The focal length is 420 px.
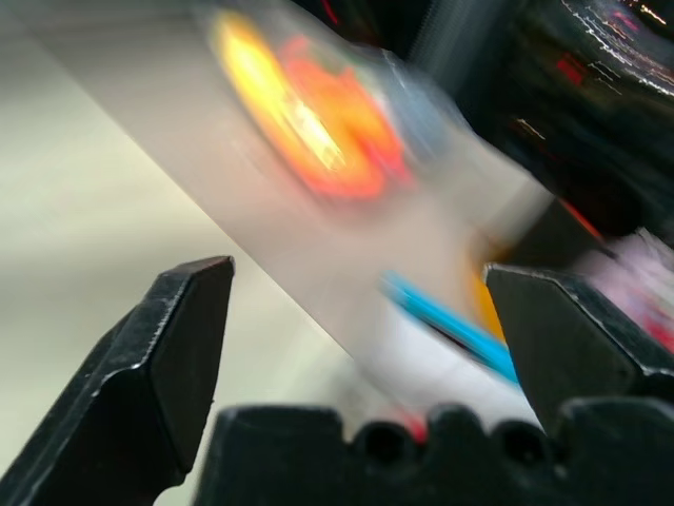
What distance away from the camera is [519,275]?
89 mm

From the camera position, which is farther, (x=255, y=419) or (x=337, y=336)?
(x=337, y=336)

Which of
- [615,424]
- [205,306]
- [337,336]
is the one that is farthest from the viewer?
[337,336]

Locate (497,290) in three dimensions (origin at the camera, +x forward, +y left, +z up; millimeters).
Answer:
(100, -40, -9)

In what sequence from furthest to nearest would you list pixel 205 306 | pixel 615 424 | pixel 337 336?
pixel 337 336, pixel 205 306, pixel 615 424

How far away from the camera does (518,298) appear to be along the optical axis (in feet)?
0.295

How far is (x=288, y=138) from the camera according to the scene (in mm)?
348

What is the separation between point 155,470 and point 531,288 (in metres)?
0.075

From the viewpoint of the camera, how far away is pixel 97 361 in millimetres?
59

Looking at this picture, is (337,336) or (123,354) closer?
(123,354)

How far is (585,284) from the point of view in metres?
0.076

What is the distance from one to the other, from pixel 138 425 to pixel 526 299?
0.075m

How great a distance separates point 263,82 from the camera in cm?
36.0

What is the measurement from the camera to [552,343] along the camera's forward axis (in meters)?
0.077

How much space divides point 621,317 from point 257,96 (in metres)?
0.339

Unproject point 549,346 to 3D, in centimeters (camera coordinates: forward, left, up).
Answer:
(7.8, -4.1, -1.8)

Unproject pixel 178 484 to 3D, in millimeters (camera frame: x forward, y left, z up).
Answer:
(70, 26, -39)

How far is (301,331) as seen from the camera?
0.286m

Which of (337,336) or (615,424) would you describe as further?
(337,336)

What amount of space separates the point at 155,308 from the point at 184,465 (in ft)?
0.086

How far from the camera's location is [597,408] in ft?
0.170
